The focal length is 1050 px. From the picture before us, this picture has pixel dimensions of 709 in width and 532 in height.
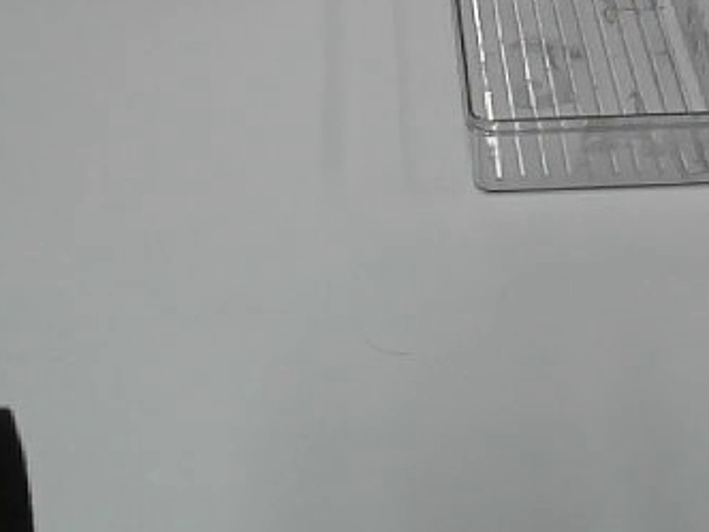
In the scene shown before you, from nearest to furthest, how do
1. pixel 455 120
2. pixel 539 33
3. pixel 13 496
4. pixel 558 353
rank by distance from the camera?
pixel 13 496, pixel 558 353, pixel 455 120, pixel 539 33

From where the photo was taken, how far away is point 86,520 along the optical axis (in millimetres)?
389

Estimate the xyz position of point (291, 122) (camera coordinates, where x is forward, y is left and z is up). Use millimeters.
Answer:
(509, 30, 69)

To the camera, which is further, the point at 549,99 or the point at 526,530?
the point at 549,99

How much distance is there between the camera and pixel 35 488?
0.397 metres

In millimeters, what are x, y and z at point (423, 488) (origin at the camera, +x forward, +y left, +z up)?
(389, -26, -80)

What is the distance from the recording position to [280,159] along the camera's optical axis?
0.494 m

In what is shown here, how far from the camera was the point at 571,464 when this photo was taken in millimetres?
390

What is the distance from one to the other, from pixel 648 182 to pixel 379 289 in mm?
136

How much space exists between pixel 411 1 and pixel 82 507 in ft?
1.025

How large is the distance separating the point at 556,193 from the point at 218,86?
0.177 metres

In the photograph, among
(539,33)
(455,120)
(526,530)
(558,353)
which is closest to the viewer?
(526,530)

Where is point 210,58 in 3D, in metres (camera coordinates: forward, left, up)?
(0.539, 0.073, 0.106)

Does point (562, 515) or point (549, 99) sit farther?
point (549, 99)

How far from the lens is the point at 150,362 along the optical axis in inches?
16.84

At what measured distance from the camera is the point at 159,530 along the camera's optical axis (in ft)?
1.263

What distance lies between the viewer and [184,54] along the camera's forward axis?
542mm

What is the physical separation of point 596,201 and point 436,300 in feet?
0.301

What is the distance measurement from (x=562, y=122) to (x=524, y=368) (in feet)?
0.346

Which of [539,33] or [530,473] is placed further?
[539,33]

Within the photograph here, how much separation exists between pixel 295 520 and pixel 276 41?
0.263 metres

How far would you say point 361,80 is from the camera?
1.728 feet

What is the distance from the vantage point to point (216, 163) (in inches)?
19.45
